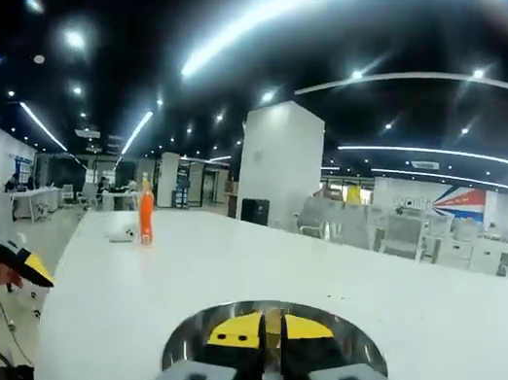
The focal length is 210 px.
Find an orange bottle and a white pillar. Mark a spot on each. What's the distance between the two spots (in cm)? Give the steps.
Orange bottle: at (146, 205), depth ≈ 65.7 cm
White pillar: at (282, 145), depth ≈ 308.5 cm
Offset across the image ≈ 125.1 cm
Depth offset = 308.5 − 65.7 = 242.8 cm
Total distance = √(offset across the image² + depth offset²) = √(125.1² + 242.8²) = 273.1 cm
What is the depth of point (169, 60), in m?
2.116
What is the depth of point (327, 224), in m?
2.348
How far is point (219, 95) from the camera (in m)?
3.277
